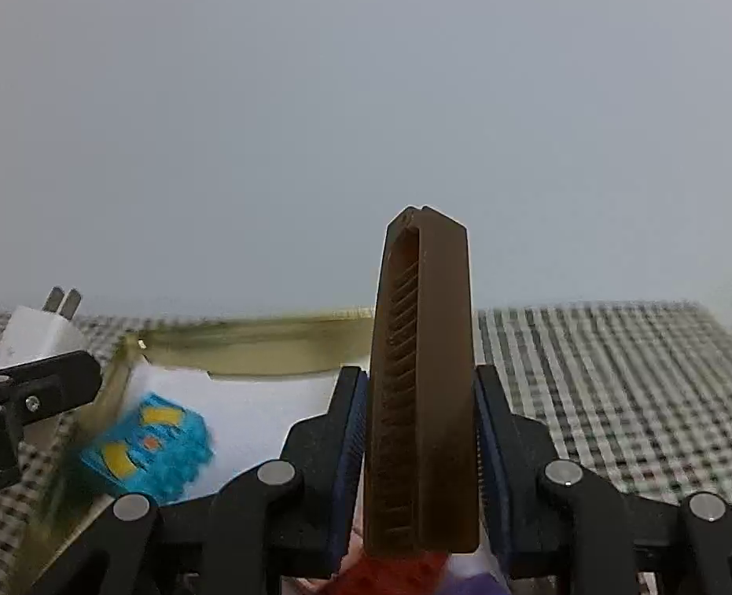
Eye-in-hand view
- Need depth of pixel [366, 399] from the camera. I need it in m.
- 0.122 metres
- Camera distance of pixel [512, 437] (m)?
- 0.093 metres
- Estimate the distance between the camera and pixel [130, 377]. I need it in m.
- 0.290 metres
- I'd like the distance from the camera to the brown comb at [422, 383]. I need it in m.
- 0.112 metres
- Tell which is farther away: the blue toy at [149, 446] or pixel [399, 49].
- pixel [399, 49]
- How far from the camera would you say pixel [434, 197] is (m)?
- 0.374 metres
